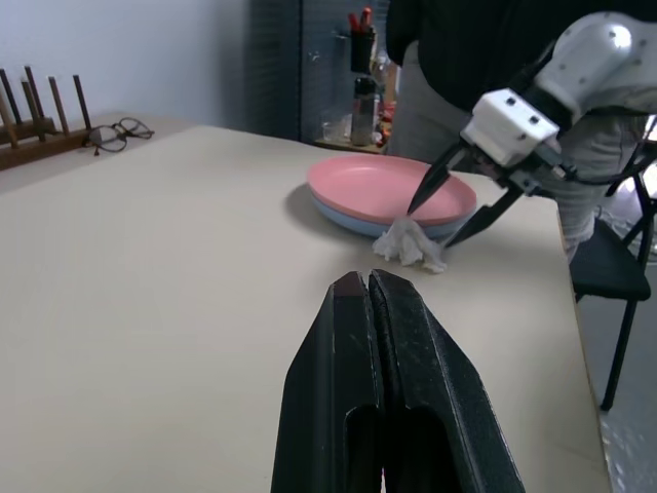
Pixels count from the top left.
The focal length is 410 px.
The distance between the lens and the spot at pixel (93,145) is 23.4 inches.
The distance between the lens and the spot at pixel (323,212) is 16.4 inches.
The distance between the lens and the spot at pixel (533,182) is 11.9 inches.
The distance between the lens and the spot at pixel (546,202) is 22.2 inches.
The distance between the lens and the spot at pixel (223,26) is 38.4 inches.
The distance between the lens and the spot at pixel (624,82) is 12.5 inches.
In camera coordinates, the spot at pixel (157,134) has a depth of 26.2 inches.
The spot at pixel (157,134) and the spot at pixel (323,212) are 16.0 inches apart.
